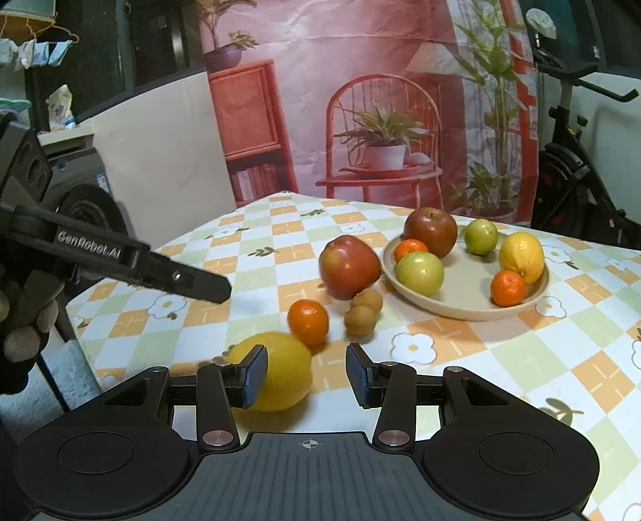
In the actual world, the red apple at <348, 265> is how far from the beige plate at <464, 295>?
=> 4.9 in
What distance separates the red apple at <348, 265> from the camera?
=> 10.8 in
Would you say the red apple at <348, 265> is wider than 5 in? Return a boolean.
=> false
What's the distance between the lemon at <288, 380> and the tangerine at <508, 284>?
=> 8.5 in
